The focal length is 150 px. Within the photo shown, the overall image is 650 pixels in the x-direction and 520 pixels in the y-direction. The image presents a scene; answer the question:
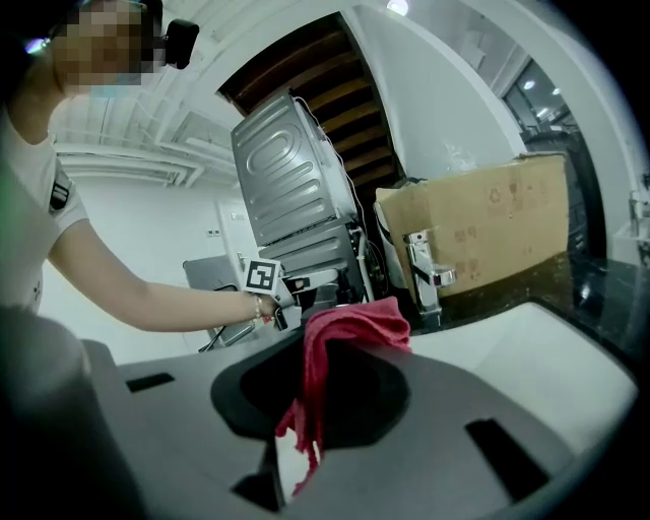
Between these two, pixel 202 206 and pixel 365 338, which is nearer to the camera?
pixel 365 338

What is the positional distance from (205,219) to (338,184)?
2.166 metres

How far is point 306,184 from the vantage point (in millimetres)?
645

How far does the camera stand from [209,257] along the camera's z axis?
5.613 feet

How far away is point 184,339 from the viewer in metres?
1.291

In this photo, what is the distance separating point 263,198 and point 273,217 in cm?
12.4

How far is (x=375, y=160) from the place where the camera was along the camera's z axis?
1657mm

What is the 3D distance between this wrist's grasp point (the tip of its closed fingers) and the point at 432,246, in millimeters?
321

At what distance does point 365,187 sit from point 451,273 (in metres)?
2.233

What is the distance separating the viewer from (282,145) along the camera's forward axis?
25.66 inches

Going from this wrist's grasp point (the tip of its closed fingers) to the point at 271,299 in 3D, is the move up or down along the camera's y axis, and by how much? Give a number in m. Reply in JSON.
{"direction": "down", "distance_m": 0.027}

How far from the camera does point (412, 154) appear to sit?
1.275 meters

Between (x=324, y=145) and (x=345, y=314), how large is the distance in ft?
2.863

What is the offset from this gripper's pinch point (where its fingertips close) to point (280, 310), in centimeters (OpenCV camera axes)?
(-6.3, 4.7, 17.9)

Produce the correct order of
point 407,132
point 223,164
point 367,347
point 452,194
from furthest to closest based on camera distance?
point 223,164
point 407,132
point 452,194
point 367,347

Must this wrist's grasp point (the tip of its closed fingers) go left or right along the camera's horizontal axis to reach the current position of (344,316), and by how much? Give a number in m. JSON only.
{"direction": "right", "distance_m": 0.025}

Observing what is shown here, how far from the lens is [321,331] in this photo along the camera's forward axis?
0.094 m

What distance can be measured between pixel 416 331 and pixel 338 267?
433 mm

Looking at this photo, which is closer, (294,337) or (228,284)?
(294,337)

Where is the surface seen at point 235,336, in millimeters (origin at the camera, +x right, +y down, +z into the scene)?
(-1003, 958, 1644)

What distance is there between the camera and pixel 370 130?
4.533 feet

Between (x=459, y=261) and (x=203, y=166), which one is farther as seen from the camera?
(x=203, y=166)

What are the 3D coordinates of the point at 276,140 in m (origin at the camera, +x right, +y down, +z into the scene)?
(-0.204, -0.605, 0.658)

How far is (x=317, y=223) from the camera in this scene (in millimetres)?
659

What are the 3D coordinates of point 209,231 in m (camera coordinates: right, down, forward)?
(-1.557, -0.406, 1.957)

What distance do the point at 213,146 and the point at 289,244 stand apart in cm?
177.3

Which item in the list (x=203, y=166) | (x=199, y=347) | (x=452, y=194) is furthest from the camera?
(x=203, y=166)
